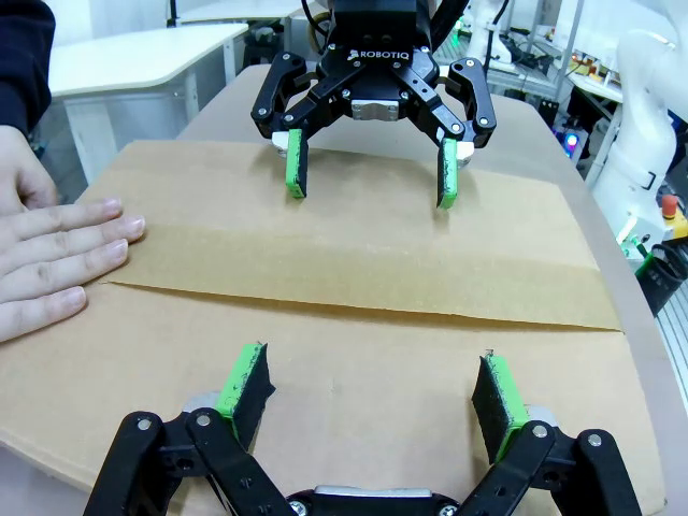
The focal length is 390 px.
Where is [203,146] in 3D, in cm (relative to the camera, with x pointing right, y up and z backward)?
(-10.8, 9.0, -27.7)

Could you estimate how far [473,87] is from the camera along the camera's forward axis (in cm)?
23.3

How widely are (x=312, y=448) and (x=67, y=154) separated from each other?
107.27 inches

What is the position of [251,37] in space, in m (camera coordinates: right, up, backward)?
(-0.611, 1.489, -2.215)

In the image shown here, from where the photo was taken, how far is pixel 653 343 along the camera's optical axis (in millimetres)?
291

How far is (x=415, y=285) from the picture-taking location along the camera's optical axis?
0.19m

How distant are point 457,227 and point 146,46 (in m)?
1.14

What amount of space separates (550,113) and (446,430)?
1720 mm

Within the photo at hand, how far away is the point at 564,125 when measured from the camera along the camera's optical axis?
1822 millimetres

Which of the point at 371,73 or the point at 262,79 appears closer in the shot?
the point at 371,73

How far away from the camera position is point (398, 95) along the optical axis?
0.23 metres

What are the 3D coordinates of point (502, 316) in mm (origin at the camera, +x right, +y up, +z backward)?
(77, -25, -177)

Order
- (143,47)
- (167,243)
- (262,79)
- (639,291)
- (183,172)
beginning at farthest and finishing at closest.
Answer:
(143,47) > (262,79) > (639,291) > (183,172) > (167,243)

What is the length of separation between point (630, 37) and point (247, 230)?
0.69m

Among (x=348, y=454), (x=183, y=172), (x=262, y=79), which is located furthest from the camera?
(x=262, y=79)

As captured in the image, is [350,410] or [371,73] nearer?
[350,410]

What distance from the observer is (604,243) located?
15.42 inches

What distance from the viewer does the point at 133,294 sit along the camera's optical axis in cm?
17.7

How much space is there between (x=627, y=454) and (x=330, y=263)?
17.2 centimetres

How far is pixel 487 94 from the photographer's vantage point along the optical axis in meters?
0.23

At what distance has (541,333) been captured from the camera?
0.17m

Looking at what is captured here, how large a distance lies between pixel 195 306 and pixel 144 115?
5.683ft

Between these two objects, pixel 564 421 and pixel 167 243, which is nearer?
pixel 564 421
